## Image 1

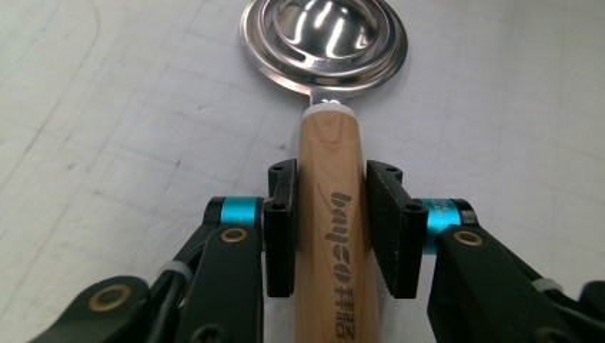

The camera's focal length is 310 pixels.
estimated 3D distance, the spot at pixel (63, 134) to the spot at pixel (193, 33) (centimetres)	7
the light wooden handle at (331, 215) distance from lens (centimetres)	8
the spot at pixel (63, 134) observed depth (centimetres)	12
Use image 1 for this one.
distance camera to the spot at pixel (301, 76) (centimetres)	11
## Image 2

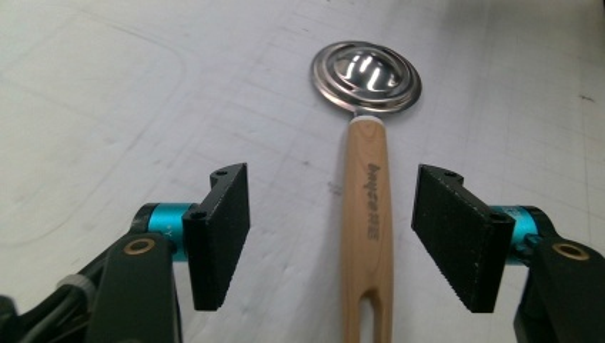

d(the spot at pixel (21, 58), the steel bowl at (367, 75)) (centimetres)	22
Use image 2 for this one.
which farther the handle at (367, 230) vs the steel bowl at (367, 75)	steel bowl
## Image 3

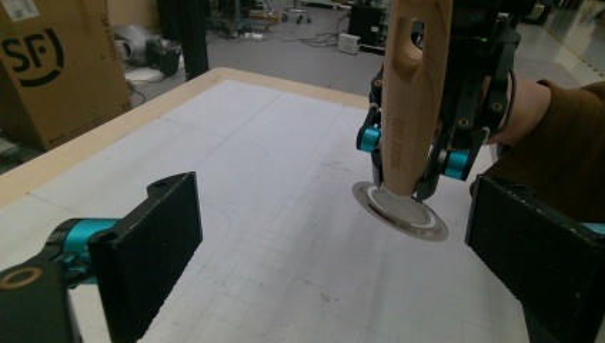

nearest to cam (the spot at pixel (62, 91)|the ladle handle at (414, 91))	ladle handle at (414, 91)
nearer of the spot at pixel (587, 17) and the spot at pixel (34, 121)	spot at pixel (34, 121)
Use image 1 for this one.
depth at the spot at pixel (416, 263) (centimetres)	7
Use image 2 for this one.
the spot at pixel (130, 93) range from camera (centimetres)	19
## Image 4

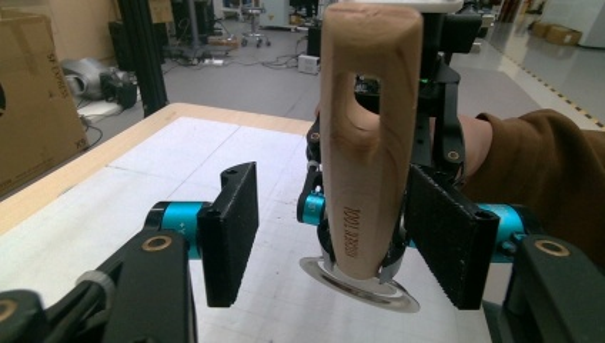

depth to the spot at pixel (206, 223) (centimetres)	8
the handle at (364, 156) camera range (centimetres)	9
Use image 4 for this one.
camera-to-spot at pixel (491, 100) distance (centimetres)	234
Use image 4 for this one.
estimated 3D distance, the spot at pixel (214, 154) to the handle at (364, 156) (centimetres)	44
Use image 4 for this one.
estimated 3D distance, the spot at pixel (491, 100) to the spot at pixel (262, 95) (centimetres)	178
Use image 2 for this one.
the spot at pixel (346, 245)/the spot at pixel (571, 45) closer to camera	spot at pixel (346, 245)
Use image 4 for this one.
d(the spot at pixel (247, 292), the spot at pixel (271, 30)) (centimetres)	518
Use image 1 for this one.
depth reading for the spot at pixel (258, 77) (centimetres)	13
